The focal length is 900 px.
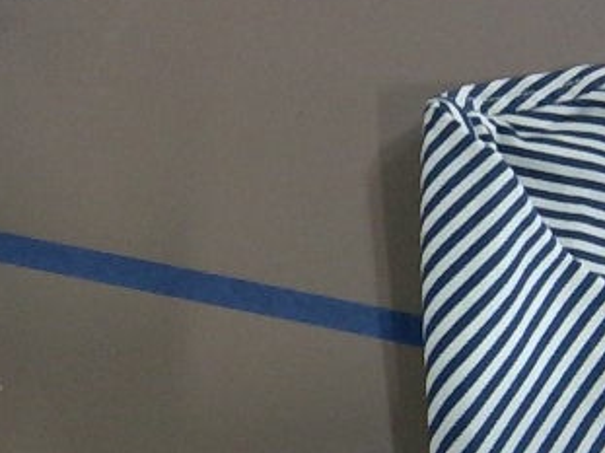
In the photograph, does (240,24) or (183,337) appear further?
(240,24)

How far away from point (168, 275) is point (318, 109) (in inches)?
3.03

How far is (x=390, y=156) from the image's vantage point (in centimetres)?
30.8

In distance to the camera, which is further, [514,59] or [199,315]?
[514,59]

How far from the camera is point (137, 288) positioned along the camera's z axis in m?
0.285

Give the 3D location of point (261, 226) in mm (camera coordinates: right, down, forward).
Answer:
(-13, 0, 296)

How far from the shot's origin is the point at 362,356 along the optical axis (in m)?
0.285

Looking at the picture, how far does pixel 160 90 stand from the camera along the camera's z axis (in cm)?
30.8

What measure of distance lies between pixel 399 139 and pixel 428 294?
57mm

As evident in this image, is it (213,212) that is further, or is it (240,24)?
(240,24)

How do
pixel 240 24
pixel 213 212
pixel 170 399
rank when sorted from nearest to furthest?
pixel 170 399, pixel 213 212, pixel 240 24

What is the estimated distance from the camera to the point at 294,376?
11.06 inches

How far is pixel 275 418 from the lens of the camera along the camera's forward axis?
0.906 feet

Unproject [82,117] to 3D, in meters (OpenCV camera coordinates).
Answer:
(-0.074, -0.037, 0.302)

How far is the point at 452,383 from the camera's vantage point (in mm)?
278

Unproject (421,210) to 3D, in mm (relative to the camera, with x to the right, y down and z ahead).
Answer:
(38, -5, 299)

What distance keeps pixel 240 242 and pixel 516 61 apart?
118 mm

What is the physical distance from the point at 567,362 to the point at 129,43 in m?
0.179

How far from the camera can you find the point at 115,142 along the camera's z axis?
0.300 m

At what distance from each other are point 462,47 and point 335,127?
0.181 ft

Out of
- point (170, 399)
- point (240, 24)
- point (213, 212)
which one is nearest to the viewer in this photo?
point (170, 399)

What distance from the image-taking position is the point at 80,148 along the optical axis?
298 mm
